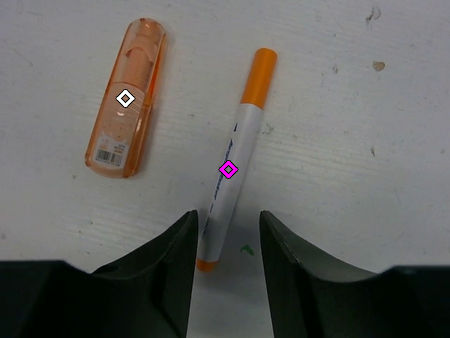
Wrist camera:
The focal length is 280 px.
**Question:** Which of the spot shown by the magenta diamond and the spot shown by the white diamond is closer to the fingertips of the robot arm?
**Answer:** The nearer one: the spot shown by the magenta diamond.

